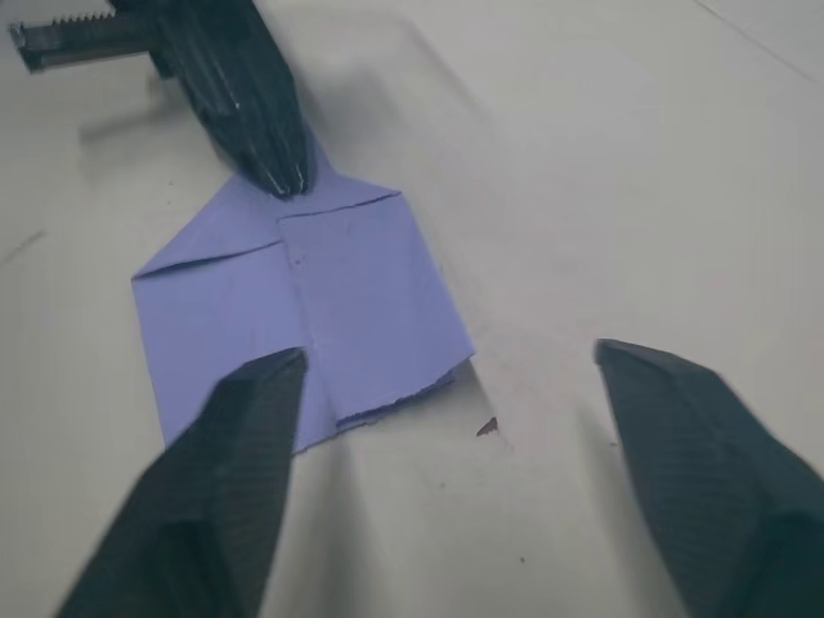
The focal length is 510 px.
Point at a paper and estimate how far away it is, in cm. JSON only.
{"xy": [327, 271], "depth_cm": 15.3}
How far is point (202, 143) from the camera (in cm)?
19.2
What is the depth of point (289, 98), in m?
0.17
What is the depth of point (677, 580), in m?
0.07
